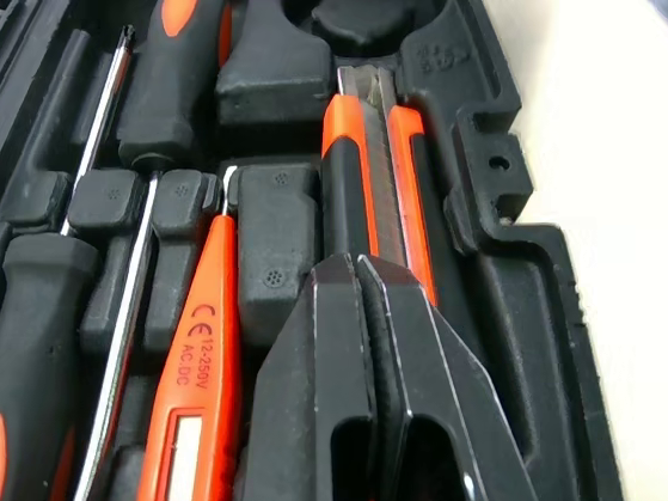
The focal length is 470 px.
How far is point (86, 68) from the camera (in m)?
0.161
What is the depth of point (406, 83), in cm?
14.0
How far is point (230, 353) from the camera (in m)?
0.100
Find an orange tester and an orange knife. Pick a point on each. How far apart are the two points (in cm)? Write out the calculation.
Orange tester: pixel (192, 396), depth ≈ 9.3 cm
Orange knife: pixel (366, 179), depth ≈ 11.9 cm
Gap in the image plane ≈ 6.1 cm
Depth gap = 11.9 − 9.3 = 2.6 cm
Distance = √(gap in the image plane² + depth gap²) = √(6.1² + 2.6²) = 6.6 cm
